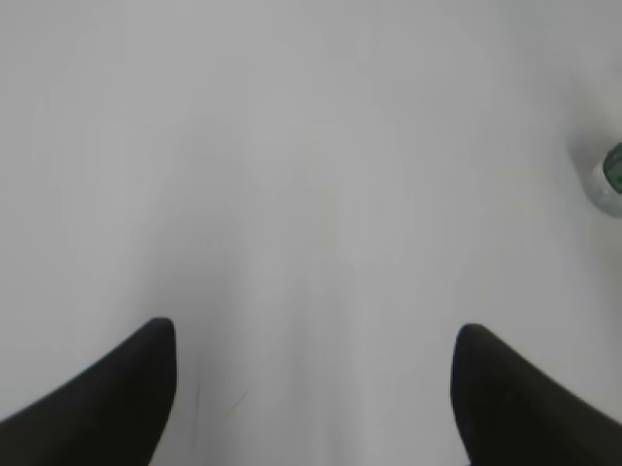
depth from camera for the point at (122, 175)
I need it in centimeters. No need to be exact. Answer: around 40 cm
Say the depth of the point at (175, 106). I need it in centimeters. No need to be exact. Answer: around 44 cm
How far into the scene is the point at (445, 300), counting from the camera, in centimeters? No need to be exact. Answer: around 36 cm
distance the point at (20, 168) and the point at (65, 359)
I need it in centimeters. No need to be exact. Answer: around 17 cm
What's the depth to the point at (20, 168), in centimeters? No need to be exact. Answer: around 40 cm
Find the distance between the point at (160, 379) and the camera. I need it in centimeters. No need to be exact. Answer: around 11 cm
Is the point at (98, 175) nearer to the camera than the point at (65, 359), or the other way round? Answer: the point at (65, 359)
